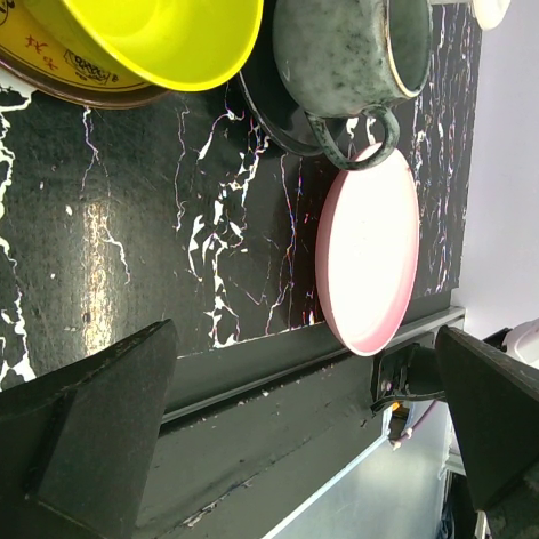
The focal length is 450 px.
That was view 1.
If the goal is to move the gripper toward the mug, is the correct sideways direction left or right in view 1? right
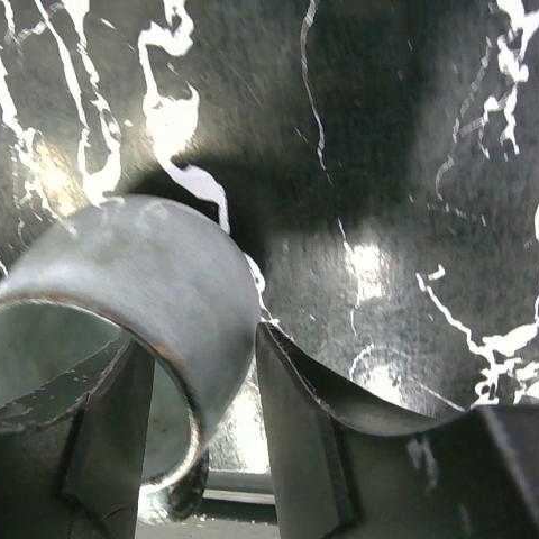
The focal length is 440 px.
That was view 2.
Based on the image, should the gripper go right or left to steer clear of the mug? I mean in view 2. right
